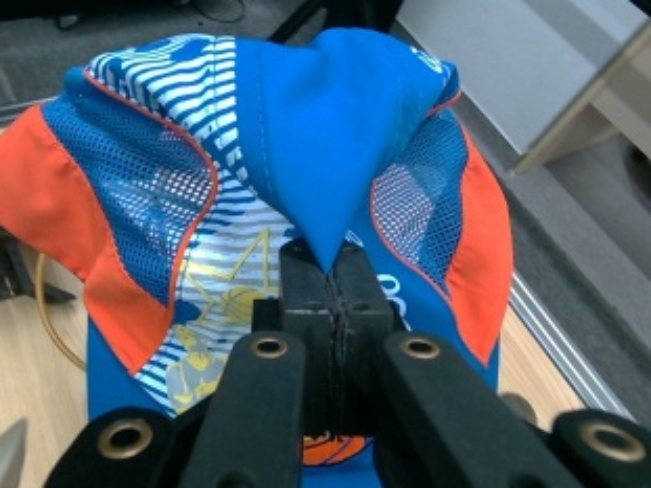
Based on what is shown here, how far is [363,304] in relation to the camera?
0.086 metres

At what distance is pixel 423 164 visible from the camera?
14.8 centimetres

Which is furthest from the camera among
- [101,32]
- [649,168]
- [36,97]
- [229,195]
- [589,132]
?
[649,168]

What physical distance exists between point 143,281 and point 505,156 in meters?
1.669

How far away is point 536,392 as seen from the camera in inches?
20.58

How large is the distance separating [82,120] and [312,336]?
0.327 feet

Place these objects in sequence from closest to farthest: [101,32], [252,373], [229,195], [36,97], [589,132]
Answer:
[252,373] → [229,195] → [36,97] → [101,32] → [589,132]

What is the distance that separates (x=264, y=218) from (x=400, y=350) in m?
0.058

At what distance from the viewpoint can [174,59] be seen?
11.7cm

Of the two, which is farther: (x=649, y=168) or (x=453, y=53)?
(x=649, y=168)

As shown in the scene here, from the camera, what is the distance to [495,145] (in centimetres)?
163.7

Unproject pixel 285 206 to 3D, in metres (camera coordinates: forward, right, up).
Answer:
(0.107, -0.010, 0.009)

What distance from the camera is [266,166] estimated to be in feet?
0.352

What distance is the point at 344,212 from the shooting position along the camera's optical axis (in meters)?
0.109

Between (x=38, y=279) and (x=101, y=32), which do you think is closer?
(x=38, y=279)

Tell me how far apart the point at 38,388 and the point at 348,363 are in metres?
0.415

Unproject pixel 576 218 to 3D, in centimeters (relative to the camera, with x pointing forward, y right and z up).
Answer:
(160.9, 83.6, 8.4)

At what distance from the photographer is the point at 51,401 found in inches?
15.05

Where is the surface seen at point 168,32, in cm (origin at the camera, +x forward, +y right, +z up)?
(161.5, -57.6, 77.8)

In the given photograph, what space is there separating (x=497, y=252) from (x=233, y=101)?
0.096 meters

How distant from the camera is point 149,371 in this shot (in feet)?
0.442

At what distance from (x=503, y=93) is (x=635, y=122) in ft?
1.280

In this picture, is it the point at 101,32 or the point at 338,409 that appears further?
the point at 101,32
